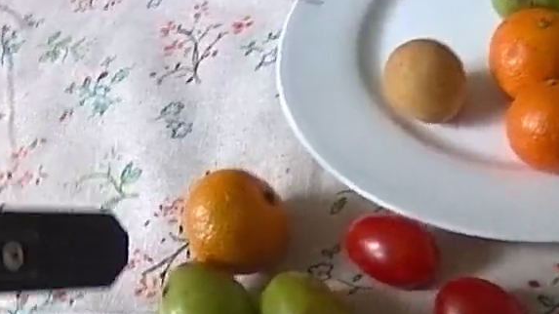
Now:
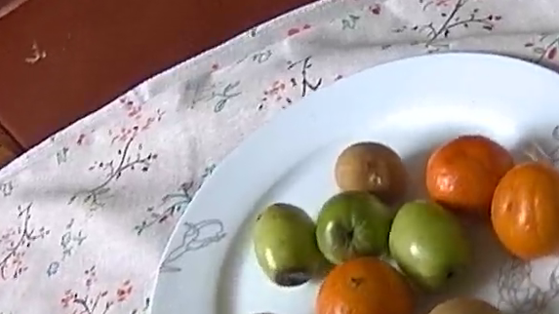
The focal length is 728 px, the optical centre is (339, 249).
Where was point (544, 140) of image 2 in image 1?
out of view
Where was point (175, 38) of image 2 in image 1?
out of view
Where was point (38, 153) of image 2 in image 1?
out of view
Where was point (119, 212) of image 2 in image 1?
out of view
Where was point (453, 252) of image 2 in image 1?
out of view
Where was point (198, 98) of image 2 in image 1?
out of view
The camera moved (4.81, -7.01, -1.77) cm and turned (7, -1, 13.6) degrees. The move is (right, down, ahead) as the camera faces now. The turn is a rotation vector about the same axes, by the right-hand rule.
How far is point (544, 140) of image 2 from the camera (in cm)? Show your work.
In image 1: out of view, so can't triangulate
Depth by eye ≈ 27.3 cm
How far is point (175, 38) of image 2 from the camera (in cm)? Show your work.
In image 1: out of view, so can't triangulate
Depth by eye ≈ 40.8 cm
